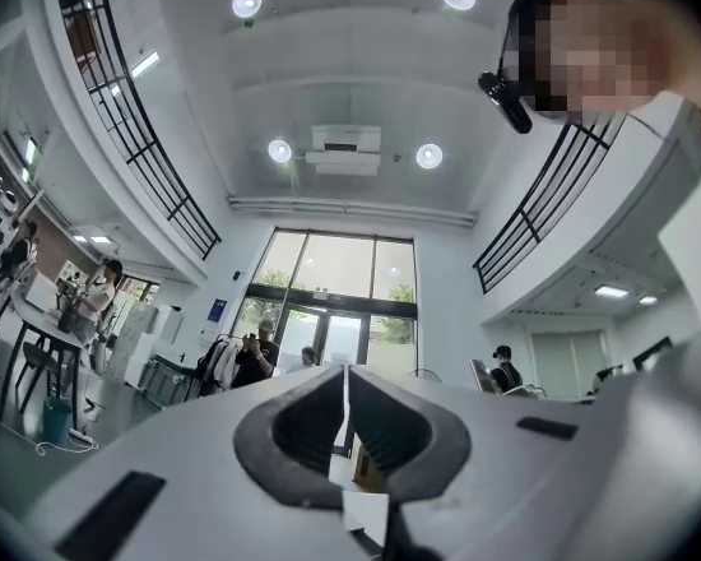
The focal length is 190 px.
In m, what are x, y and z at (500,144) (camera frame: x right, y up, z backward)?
(2.842, 2.483, -2.573)

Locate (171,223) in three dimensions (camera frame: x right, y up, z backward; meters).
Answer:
(-3.436, 1.042, -2.751)

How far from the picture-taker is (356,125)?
3025 millimetres

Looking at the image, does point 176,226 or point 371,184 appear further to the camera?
point 371,184

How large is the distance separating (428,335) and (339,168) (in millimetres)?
3805

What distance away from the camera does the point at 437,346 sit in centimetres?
308.5

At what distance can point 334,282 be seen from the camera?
3933 mm

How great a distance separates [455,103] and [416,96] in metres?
0.863

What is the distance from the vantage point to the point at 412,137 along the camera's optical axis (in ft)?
11.777

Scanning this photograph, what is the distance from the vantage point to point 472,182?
145.17 inches

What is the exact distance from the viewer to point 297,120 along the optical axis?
3542 mm

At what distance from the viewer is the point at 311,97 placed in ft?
10.233

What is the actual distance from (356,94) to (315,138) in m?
1.367

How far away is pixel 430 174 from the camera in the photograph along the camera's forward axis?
4.184 m

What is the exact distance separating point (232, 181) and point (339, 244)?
10.843 feet

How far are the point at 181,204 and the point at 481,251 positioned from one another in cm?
624.9

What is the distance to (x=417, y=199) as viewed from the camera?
4652 mm

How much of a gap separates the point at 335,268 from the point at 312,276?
1.705 ft

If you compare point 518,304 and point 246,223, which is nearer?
point 518,304

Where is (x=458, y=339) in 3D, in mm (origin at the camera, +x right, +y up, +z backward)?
(1905, -1068, -3121)

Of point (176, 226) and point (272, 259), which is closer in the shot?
point (176, 226)
